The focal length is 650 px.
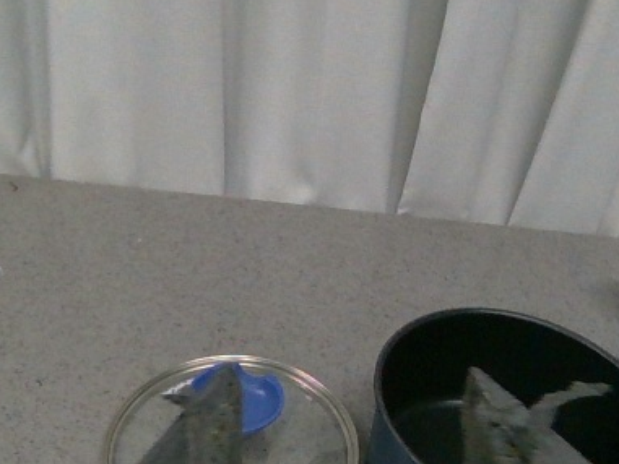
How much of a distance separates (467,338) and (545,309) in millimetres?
195

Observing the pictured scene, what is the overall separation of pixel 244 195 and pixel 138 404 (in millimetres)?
343

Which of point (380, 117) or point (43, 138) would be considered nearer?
point (380, 117)

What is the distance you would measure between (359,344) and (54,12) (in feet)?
1.461

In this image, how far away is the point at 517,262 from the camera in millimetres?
670

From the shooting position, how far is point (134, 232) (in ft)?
2.156

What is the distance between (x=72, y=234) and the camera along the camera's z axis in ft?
2.118

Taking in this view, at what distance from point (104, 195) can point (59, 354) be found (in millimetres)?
263

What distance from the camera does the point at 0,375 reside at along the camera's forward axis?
0.468 m

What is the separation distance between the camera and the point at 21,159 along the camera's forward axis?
736 millimetres

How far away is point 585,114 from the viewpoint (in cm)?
65.4

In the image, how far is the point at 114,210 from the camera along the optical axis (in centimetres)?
69.3

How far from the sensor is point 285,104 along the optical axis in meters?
0.686

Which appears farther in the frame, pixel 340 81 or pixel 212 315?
pixel 340 81

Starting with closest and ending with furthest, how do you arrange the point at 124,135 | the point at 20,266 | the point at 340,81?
the point at 20,266 → the point at 340,81 → the point at 124,135

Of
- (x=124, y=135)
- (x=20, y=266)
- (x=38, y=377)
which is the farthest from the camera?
(x=124, y=135)

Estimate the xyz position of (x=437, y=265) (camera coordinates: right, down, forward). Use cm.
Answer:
(12.7, 3.4, 65.1)

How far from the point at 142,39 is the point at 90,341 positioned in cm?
31.5

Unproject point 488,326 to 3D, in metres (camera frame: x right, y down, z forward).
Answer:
(0.120, 0.064, 0.439)

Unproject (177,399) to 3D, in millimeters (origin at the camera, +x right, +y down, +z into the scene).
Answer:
(-95, 121, 458)

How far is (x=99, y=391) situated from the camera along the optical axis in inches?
18.22

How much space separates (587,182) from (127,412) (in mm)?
522
